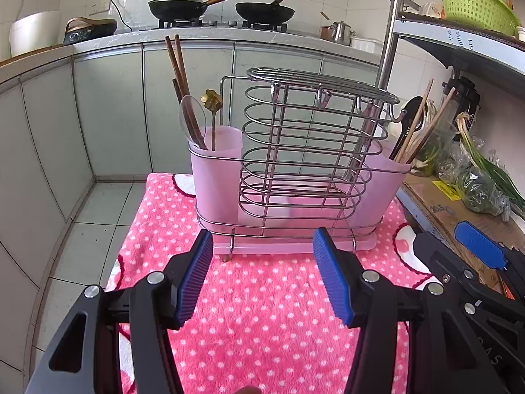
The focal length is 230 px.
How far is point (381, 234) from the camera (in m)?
0.37
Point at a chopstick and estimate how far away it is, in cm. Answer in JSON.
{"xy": [421, 108], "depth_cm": 24.7}
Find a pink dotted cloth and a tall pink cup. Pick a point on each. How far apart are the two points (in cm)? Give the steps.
Pink dotted cloth: pixel (263, 325), depth: about 23.0 cm
Tall pink cup: pixel (215, 177), depth: about 24.5 cm
Difference in the image plane: about 18.3 cm
Depth difference = 24.5 - 23.0 = 1.5 cm
Straight-line distance = sqrt(difference in the image plane^2 + depth difference^2) = sqrt(18.3^2 + 1.5^2) = 18.4 cm
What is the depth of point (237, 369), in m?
0.18
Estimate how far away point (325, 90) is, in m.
0.18
